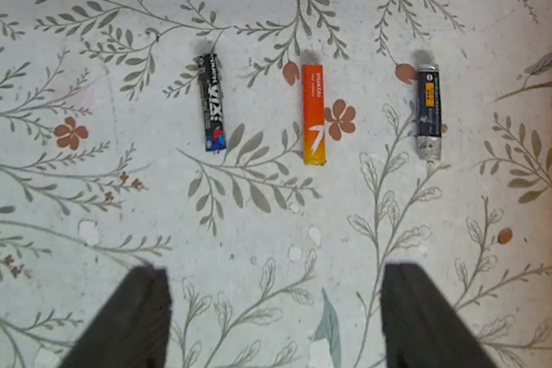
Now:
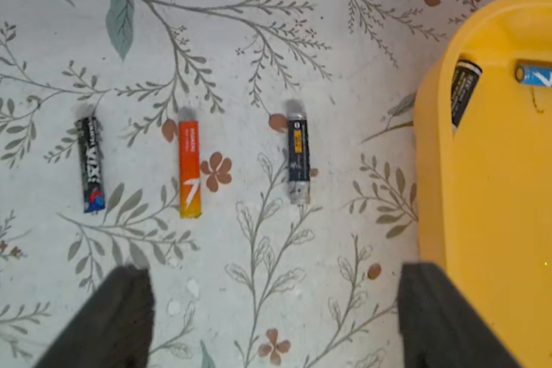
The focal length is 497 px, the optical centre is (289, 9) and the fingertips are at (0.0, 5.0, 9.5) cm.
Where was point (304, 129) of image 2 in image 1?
[436, 82]
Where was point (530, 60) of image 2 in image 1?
out of view
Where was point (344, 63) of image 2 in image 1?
[478, 15]
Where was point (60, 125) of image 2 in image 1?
[179, 59]
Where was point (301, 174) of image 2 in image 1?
[431, 129]
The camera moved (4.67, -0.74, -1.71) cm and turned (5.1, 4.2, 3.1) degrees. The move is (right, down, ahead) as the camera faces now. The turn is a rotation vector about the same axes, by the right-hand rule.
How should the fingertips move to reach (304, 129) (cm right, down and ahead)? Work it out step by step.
In image 1: (436, 82)
Lens distortion: small
With the camera's turn undone = (436, 82) rotated by (-5.1, -4.2, -3.1) degrees = (404, 119)
Parallax in x = 404 - 304 = 100 px
Pixels from centre = 404 - 289 = 115 px
Depth = (focal length × move right - pixels from centre × move ahead) / parallax = (497 × 4.67 - 115 × (-1.71)) / 100 = (2320.99 - (-196.65)) / 100 = 2517.64 / 100 = 25.2 cm
Right of the camera ≈ 0.8 cm
Down from the camera ≈ 5.7 cm
From the fingertips = (right, down, depth) - fingertips = (0.8, 5.7, 25.2) - (0.0, 5.0, 9.5) = (0.8, 0.7, 15.7) cm
Between the fingers? no
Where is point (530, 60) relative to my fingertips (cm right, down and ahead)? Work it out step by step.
In image 1: out of view, so can't triangulate
Depth ≈ 27.3 cm
Right of the camera ≈ 13.3 cm
Down from the camera ≈ 2.6 cm
From the fingertips = (right, down, depth) - fingertips = (13.3, 2.6, 27.3) - (0.0, 5.0, 9.5) = (13.3, -2.4, 17.8) cm
Between the fingers? no
